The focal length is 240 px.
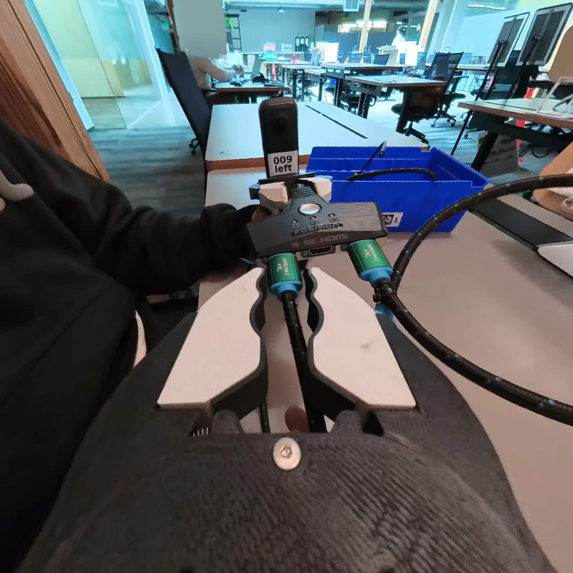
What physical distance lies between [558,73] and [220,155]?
200.8 centimetres

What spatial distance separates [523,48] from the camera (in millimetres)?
1928

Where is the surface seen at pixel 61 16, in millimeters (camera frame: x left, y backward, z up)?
(3201, -3422, 3842)

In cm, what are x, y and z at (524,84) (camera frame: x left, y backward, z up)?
(-217.7, -220.2, 184.9)

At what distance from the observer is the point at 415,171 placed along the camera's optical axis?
359mm

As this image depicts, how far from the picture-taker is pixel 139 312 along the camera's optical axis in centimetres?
37.1

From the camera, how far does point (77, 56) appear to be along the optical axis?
3.71 metres

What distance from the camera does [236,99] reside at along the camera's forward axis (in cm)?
260.9

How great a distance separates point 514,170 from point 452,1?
506.1 centimetres

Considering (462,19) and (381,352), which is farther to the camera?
(462,19)

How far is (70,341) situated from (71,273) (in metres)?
0.08

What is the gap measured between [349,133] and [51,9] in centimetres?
535.1

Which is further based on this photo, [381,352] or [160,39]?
[160,39]

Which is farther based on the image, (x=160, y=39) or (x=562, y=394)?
(x=160, y=39)

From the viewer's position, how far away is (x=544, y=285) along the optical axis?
0.37m

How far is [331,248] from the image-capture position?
15.4 centimetres

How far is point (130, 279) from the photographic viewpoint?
35.7 centimetres
